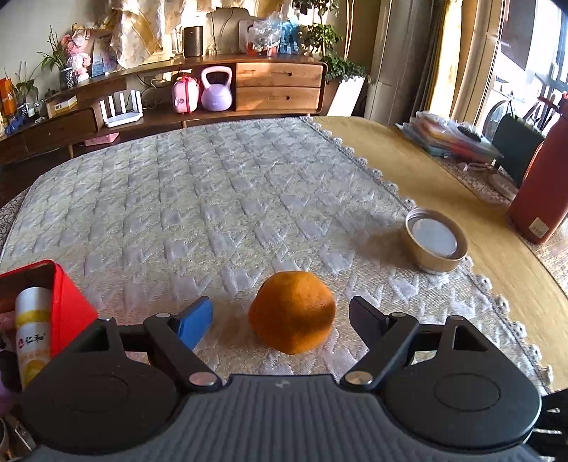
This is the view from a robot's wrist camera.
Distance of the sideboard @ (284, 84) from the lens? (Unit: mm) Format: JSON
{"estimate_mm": 1314}
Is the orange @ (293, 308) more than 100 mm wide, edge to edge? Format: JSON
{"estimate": false}
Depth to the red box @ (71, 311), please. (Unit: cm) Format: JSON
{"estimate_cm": 12.6}
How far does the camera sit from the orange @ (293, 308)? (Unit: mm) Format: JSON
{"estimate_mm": 141}
